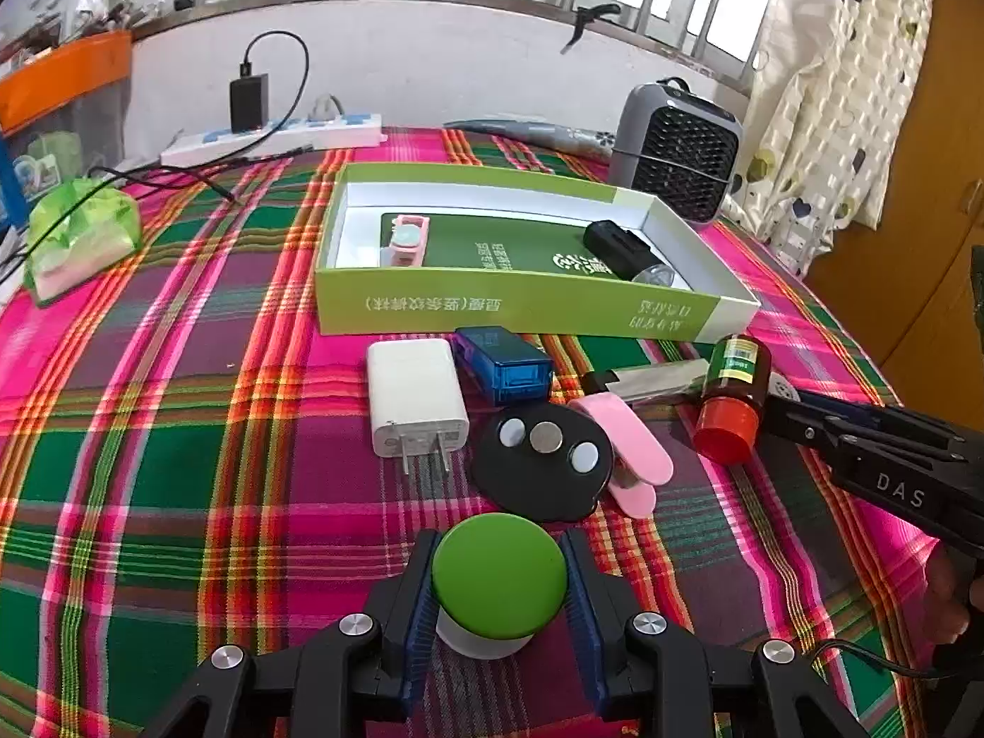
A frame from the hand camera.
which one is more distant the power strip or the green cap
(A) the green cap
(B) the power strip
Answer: B
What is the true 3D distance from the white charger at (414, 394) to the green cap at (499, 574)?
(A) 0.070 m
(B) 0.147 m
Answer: A
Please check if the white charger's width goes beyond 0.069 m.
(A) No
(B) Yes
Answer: A
